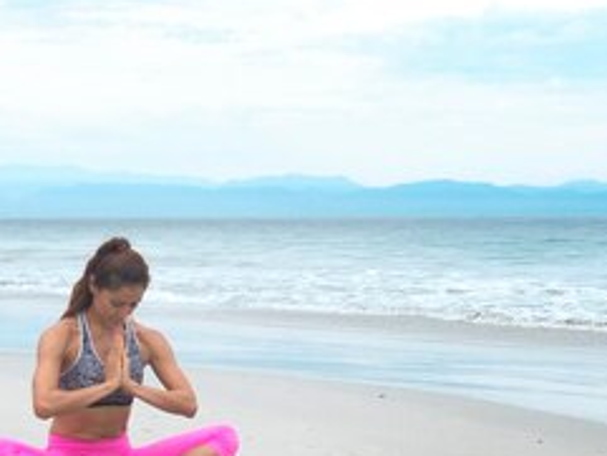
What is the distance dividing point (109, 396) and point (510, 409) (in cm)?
627

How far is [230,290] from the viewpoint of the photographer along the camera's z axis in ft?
114

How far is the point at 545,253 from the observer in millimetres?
65206

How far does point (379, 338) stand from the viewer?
2151 cm

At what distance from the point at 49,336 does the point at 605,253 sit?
5905 cm

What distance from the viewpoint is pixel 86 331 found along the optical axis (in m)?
7.28

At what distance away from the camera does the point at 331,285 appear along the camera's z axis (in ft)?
118

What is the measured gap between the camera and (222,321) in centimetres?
2523

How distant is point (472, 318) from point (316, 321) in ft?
9.60

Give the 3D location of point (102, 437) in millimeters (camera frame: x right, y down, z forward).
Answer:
(-1094, 1135, 7566)

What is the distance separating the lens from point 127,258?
276 inches

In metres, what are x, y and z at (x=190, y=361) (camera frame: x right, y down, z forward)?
(-1.41, 1.67, 17.36)

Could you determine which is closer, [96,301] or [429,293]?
[96,301]

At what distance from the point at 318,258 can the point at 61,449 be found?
164 feet

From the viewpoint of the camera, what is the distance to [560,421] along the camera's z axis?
1207cm

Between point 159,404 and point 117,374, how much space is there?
0.27 metres

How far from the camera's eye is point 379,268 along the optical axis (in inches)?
1859

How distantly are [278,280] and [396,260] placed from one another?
16.5m

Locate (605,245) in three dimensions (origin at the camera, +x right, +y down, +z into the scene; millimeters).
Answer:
(16499, 965, 75313)
